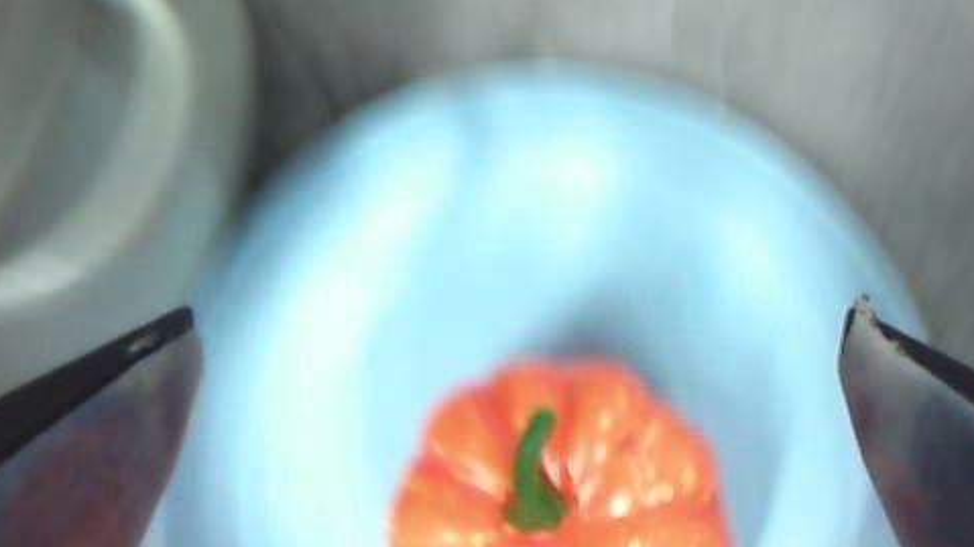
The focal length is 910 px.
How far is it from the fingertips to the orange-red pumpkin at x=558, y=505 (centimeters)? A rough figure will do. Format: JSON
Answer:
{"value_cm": 8}
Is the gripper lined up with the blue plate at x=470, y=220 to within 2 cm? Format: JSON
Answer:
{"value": false}
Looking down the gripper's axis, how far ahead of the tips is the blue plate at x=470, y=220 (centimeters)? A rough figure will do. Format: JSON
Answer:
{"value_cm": 13}
